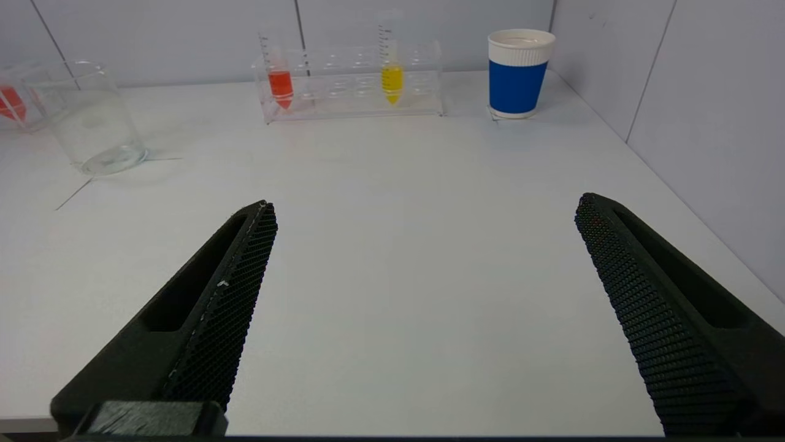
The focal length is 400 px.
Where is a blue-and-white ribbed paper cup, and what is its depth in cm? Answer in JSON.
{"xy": [519, 46], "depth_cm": 43.9}
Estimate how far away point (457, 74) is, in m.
0.642
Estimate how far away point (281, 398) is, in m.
0.226
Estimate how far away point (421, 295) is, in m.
0.282
